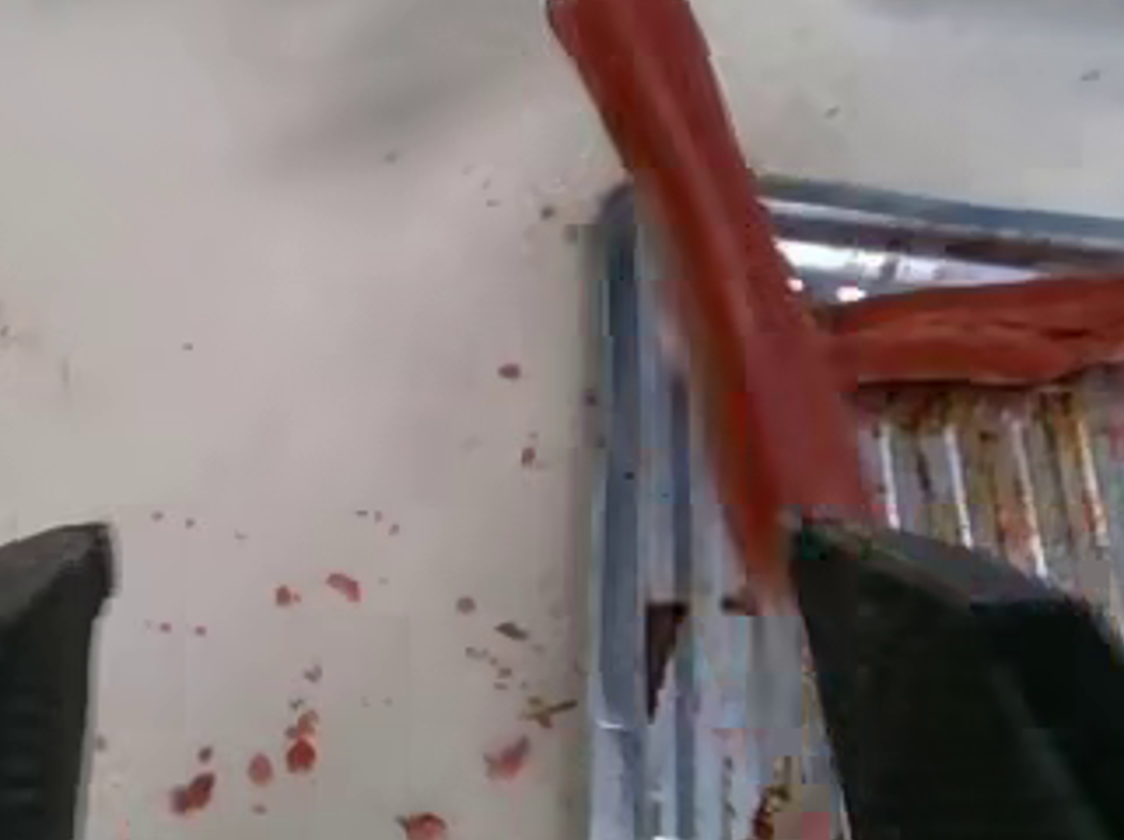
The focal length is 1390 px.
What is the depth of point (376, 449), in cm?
24.4
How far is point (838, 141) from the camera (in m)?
0.306
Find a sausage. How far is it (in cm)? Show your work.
Pixel: (1045, 327)
Endpoints: (1037, 282), (1046, 383)
Span in pixels = √((1046 − 1037)² + (383 − 282)²) = 101 px
True span ≈ 1.8 cm
Depth = focal length × true span / span in pixels = 1390 × 1.8 / 101 = 24.8 cm
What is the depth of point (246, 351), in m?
0.254
